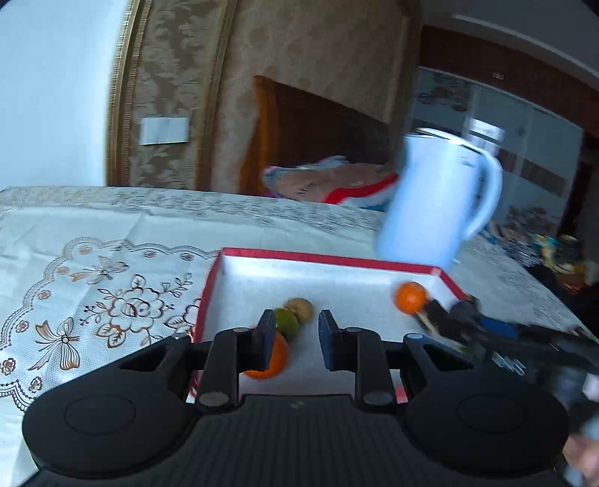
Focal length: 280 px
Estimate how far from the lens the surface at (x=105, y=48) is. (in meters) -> About 0.51 m
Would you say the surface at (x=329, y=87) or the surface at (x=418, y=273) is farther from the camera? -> The surface at (x=329, y=87)
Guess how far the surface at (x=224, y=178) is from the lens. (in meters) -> About 1.19 m
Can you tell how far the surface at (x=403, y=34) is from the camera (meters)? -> About 2.11 m
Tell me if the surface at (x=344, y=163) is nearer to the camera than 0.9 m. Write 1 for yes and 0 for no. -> 0
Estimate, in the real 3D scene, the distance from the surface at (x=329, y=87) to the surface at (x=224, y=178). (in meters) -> About 0.95 m
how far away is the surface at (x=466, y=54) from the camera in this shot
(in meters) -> About 2.43 m
